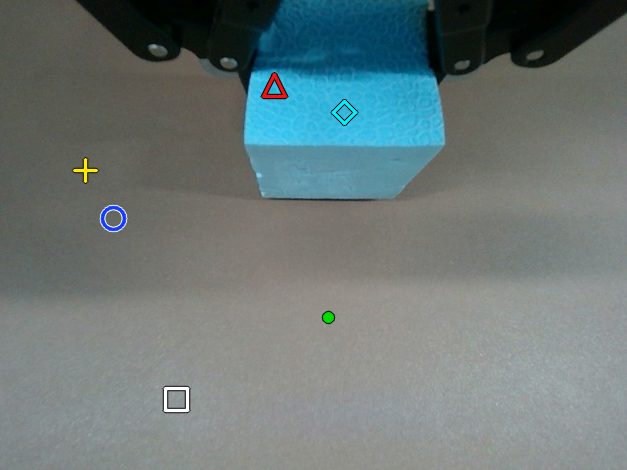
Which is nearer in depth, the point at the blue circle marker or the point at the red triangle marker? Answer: point at the red triangle marker
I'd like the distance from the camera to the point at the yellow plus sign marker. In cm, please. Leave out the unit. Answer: 17.2
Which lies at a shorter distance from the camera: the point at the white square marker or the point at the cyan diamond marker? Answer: point at the cyan diamond marker
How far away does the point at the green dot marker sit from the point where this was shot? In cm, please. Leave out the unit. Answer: 16.2
